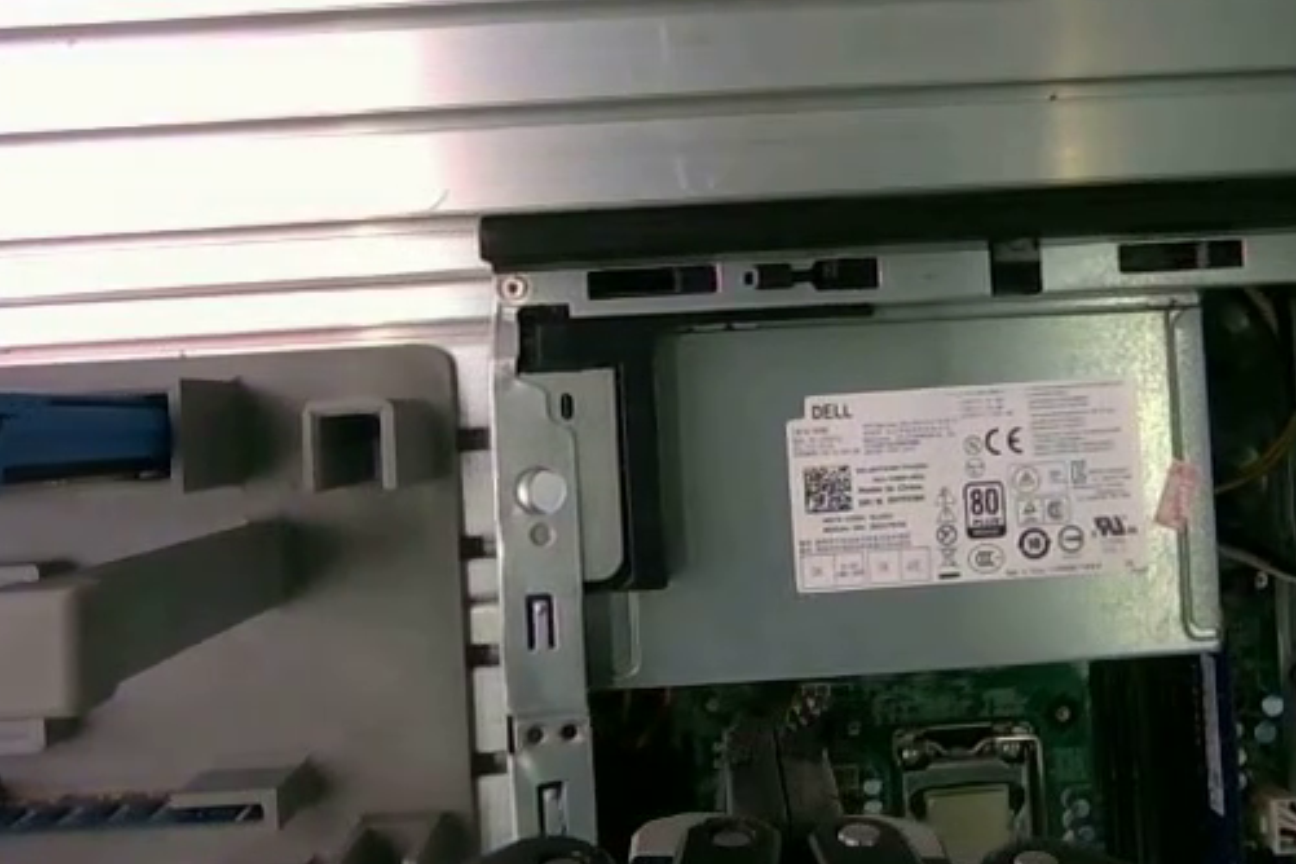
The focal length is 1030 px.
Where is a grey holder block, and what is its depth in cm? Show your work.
Location: (360, 443)
Opposite edges: (303, 444), (438, 444)
Size in pixels = 438 - 303 = 135 px
Real size ≈ 4.8 cm
Distance from the camera = focal length × real size / size in pixels = 1030 × 4.8 / 135 = 36.6 cm
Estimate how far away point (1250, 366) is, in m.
0.359
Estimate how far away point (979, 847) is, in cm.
35.2
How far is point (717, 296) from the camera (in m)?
0.212
